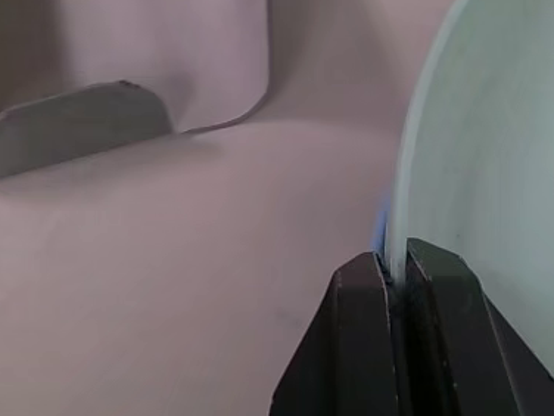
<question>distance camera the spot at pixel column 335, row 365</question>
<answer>2.6 inches</answer>
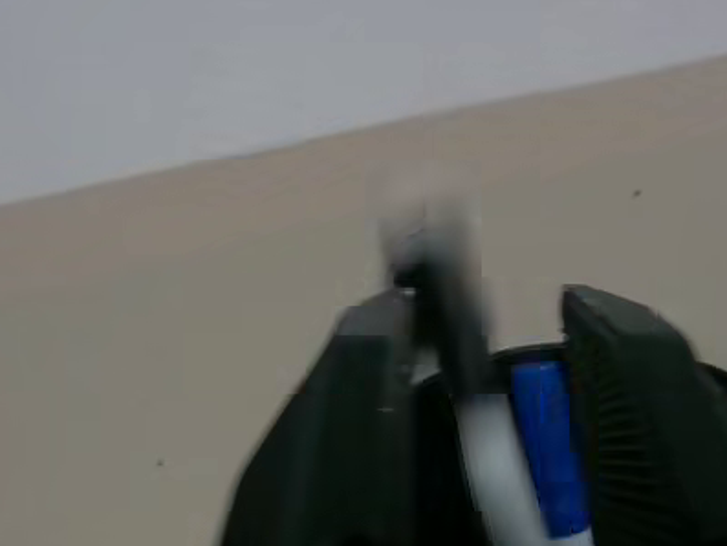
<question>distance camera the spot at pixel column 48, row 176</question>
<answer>22.8 inches</answer>
